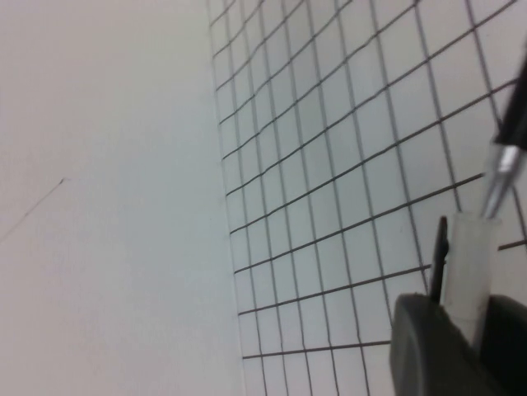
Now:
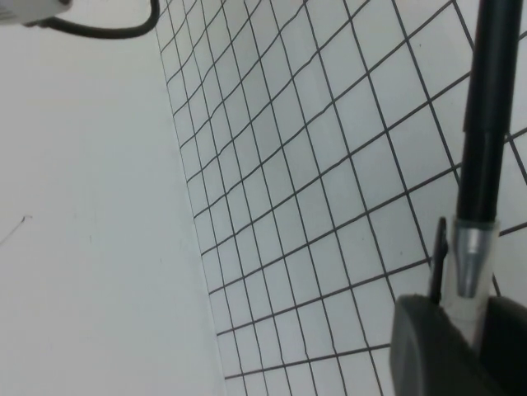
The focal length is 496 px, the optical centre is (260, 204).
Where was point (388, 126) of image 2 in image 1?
[443, 116]
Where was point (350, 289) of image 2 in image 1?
[382, 280]
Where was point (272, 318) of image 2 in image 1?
[297, 302]
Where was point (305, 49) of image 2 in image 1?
[362, 31]
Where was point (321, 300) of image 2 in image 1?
[350, 288]
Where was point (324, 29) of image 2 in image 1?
[386, 11]
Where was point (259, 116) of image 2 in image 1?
[306, 97]
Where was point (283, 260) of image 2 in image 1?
[314, 245]
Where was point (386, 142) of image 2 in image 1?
[438, 132]
